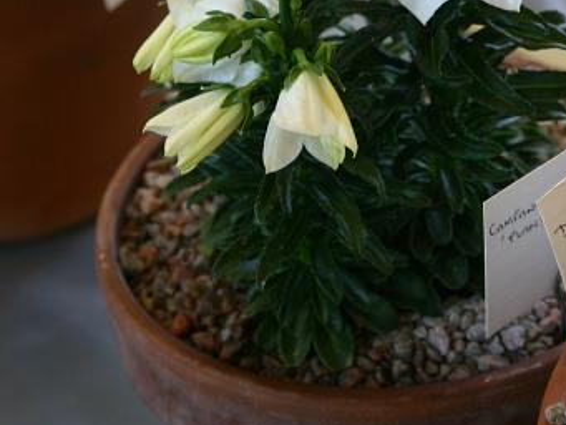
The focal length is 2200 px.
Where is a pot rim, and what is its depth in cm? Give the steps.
Position in the image: (286, 387)
Opposite edges: (102, 273), (515, 387)
Size in pixels = √((515 - 102)² + (387 - 273)²) = 428 px
Actual size ≈ 14.7 cm
Distance = focal length × actual size / size in pixels = 2200 × 14.7 / 428 = 75.6 cm
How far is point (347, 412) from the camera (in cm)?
73.7
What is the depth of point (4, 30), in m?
1.010
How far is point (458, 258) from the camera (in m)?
0.795
